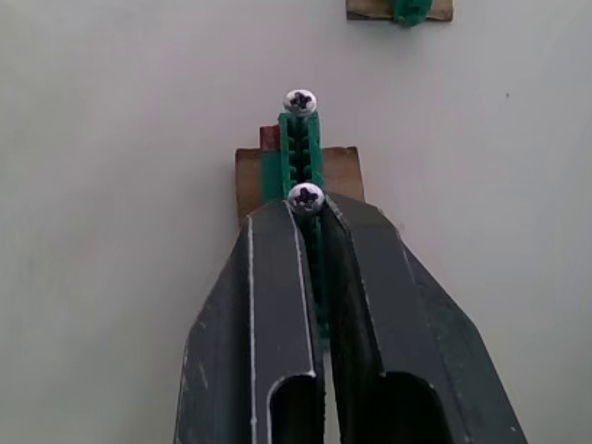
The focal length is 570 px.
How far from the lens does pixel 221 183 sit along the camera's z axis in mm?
129

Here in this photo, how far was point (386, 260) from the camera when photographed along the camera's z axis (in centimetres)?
7.5

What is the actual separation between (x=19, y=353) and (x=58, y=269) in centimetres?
1.9

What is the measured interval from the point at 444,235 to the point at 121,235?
71mm

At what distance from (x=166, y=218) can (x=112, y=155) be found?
0.022m

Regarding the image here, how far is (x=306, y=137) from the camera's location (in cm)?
11.4

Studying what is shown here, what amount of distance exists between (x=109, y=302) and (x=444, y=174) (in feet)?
0.261

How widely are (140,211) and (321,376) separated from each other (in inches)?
2.95

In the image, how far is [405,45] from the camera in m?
0.148

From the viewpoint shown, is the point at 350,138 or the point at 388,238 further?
the point at 350,138

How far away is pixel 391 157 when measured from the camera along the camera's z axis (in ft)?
0.438

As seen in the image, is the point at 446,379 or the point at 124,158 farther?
the point at 124,158

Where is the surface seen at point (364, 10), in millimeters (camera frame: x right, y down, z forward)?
(18, -56, 149)

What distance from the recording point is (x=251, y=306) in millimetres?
70

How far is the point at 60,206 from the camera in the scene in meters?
0.127

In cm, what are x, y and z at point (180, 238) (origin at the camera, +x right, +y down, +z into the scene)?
(-2.5, 0.4, 12.3)

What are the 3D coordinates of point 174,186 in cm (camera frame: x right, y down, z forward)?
(-2.8, -0.8, 12.9)

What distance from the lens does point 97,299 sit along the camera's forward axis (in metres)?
0.118

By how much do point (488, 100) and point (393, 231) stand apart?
2.97 inches

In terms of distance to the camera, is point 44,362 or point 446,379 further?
point 44,362

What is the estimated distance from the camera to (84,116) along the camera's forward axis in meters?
0.136
